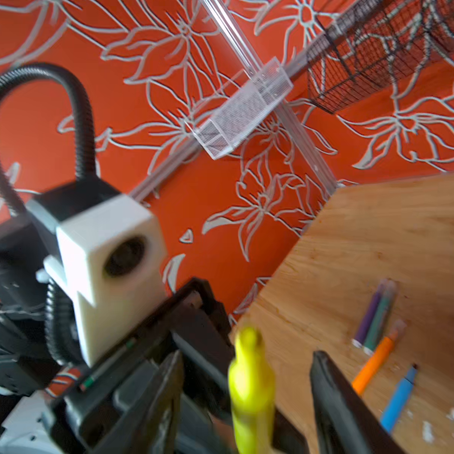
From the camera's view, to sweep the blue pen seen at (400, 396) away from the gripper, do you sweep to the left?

no

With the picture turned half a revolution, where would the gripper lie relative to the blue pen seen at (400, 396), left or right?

right

